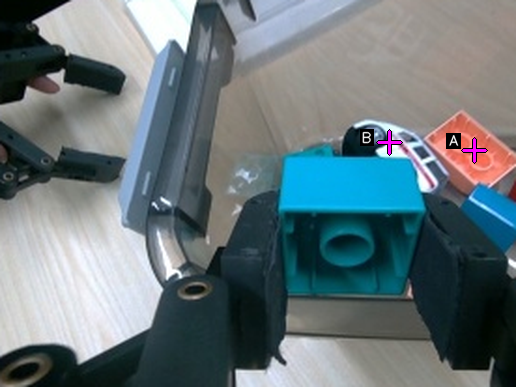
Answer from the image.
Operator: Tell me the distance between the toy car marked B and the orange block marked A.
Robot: 5.6 cm
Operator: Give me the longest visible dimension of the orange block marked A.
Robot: 4.9 cm
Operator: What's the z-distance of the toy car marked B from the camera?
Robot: 22.7 cm
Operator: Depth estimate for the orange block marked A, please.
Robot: 24.3 cm
